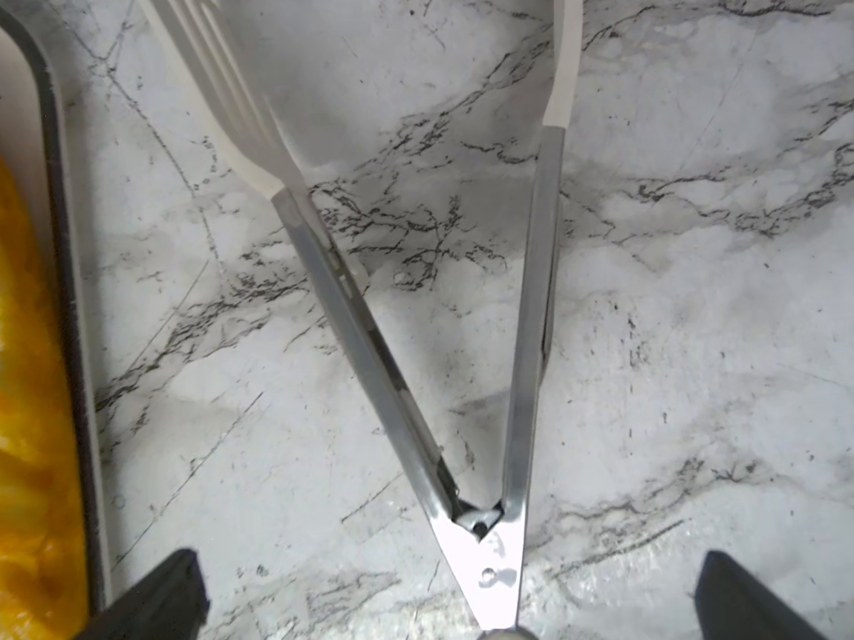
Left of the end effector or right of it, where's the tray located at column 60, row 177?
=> left
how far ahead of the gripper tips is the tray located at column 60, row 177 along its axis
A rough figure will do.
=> approximately 13 cm
